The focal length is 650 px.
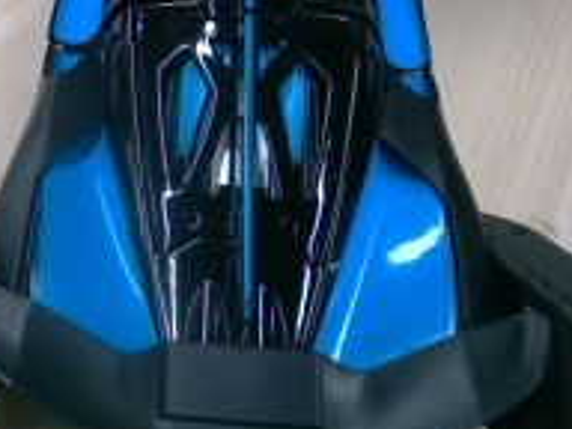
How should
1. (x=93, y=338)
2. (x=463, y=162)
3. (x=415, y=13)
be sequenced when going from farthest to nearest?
1. (x=463, y=162)
2. (x=415, y=13)
3. (x=93, y=338)

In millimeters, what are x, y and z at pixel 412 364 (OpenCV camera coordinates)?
(12, 15, 66)

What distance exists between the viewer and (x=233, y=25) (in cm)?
8.1

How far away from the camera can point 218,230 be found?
72 millimetres

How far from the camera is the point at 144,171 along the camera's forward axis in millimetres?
74

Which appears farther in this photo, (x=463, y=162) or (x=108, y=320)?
(x=463, y=162)

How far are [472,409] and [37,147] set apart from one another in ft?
0.184

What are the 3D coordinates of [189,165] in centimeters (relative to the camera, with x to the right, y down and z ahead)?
(-1.1, -0.6, 7.5)

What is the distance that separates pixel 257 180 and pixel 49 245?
2.5cm

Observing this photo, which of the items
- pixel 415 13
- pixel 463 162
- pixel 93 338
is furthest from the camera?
pixel 463 162

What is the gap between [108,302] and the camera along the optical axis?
0.067 meters

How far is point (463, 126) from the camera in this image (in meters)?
0.140

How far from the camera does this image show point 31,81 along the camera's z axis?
0.127 metres

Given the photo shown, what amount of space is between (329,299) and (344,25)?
0.037 m

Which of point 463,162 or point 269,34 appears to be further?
point 463,162

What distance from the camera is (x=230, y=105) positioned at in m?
0.077

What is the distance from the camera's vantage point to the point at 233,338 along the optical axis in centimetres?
6.7

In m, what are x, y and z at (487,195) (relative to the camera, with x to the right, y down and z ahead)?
(0.037, -0.004, 0.132)

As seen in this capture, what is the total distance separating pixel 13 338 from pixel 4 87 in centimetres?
8.0

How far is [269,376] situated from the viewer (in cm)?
6.1

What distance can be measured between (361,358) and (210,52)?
40 millimetres

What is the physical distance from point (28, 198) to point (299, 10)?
1.65 inches

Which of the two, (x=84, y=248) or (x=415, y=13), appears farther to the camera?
(x=415, y=13)
